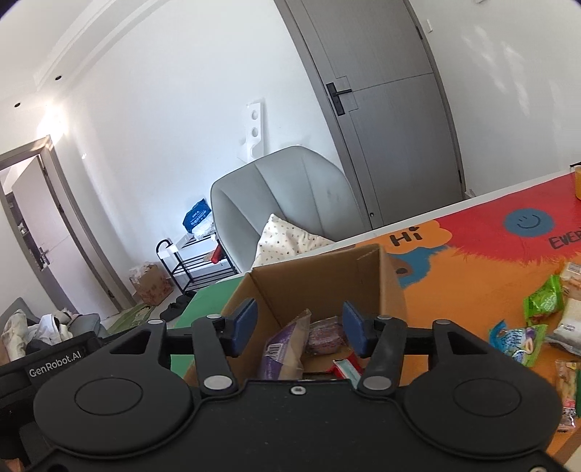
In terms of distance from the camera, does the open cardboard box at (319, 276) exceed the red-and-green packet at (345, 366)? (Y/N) Y
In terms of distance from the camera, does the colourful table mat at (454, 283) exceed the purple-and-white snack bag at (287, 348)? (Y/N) Y
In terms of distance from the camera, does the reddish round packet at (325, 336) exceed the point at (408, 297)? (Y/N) N
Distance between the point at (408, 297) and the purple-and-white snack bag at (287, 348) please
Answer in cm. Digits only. 16.2
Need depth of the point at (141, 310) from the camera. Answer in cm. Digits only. 220.8
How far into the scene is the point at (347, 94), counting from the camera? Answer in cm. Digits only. 154.4
